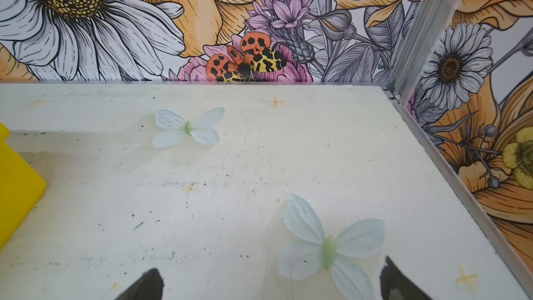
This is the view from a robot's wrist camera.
- the printed butterfly at (257,58) depth: 42.0cm.
- the shallow yellow plastic bin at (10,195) depth: 20.5cm.
- the printed butterfly at (257,58) vertical alignment error from the tool axis, hand camera: 4.6cm up.
- the shallow yellow plastic bin L/R of the gripper: Left.
